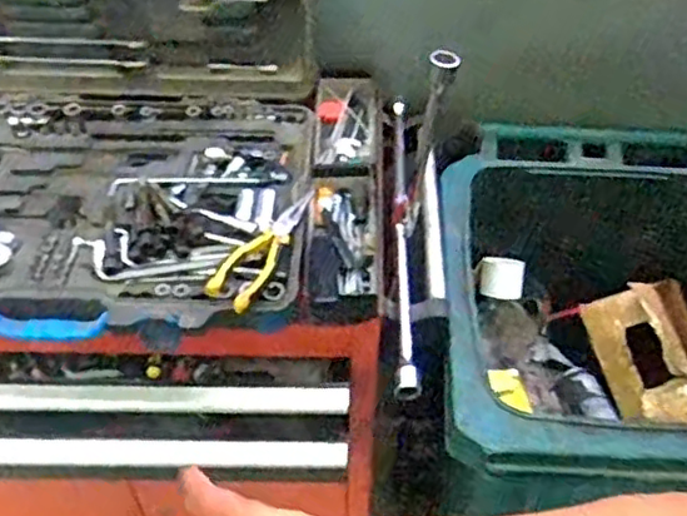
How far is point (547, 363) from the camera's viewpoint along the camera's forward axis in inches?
47.00

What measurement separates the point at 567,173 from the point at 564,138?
52 mm

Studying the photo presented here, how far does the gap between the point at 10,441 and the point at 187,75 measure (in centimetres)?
48.9

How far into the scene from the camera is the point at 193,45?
1003 mm

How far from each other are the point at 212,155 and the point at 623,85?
2.251 feet

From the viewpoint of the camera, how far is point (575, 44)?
110.0cm

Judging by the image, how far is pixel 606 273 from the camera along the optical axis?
1163 mm

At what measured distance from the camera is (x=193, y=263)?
2.725 feet

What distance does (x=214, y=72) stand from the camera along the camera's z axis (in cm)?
101.4

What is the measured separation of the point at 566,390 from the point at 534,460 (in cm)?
37.7

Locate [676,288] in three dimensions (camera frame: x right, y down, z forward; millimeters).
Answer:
(512, 46, 1151)

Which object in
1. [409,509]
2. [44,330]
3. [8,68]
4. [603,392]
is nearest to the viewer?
[44,330]

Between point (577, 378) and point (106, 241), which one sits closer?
point (106, 241)

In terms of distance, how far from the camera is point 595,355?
1170 millimetres

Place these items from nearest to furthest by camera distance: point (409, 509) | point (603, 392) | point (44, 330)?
point (44, 330) → point (409, 509) → point (603, 392)

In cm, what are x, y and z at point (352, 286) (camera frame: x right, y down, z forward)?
(1.1, 3.0, 86.4)

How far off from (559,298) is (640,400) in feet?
0.64

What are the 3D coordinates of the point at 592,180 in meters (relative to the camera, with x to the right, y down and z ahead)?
(0.371, -0.115, 1.106)

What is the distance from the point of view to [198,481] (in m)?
0.40

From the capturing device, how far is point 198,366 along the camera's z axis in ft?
2.91

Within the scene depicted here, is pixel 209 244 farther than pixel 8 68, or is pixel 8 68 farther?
pixel 8 68

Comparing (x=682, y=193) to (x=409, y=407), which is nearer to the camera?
(x=409, y=407)

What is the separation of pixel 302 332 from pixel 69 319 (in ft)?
0.79
